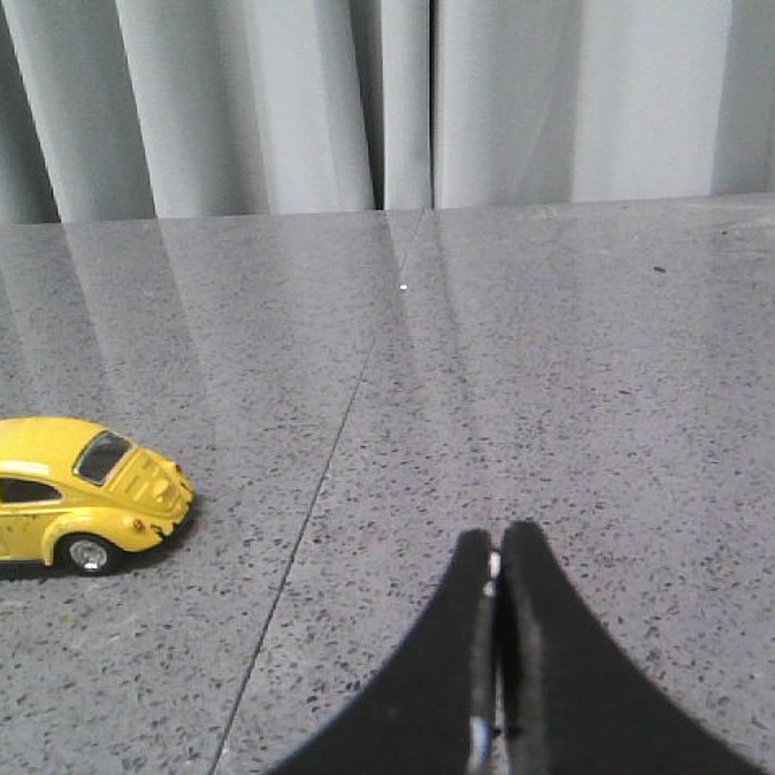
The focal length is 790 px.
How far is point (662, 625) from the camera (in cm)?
22.4
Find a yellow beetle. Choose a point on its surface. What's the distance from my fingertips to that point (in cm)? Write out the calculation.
Where the fingertips would meet: pixel (516, 587), depth ≈ 11.7 cm
Yellow beetle: pixel (78, 496), depth ≈ 24.9 cm
Ahead = object depth - fingertip depth = 24.9 - 11.7 = 13.2 cm
Right of the fingertips ≈ -13.2 cm
Down from the fingertips ≈ 0.8 cm
Distance = √(ahead² + right² + down²) = √(13.2² + (-13.2)² + 0.8²) = 18.7 cm
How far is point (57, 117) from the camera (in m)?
0.667
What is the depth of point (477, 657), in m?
0.079
